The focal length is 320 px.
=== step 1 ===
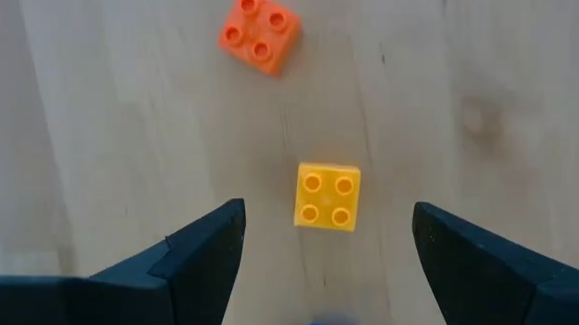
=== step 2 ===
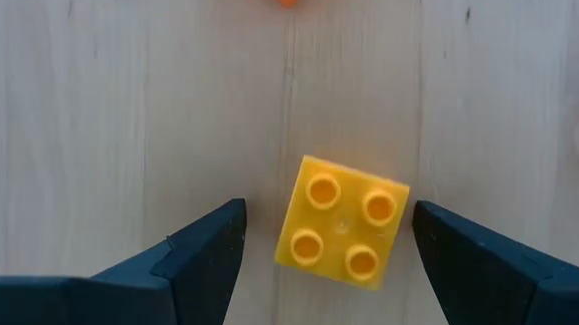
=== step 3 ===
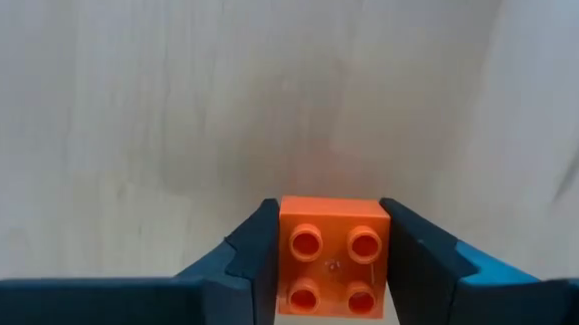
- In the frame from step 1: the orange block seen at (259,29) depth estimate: 16.1 centimeters
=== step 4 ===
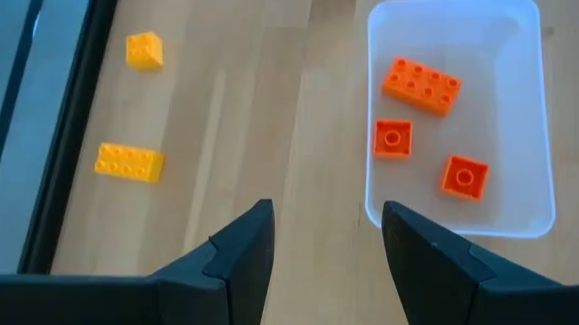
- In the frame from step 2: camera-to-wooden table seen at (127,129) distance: 11.0 centimeters
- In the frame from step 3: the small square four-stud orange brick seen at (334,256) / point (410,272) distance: 2.1 centimeters
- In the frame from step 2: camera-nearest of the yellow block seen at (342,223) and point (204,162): The yellow block seen at (342,223)
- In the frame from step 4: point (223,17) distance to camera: 37.2 centimeters
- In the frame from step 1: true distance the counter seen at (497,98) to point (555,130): 3.6 centimeters
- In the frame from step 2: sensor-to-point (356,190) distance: 8.9 centimeters
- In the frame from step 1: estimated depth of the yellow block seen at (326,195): 16.5 centimeters
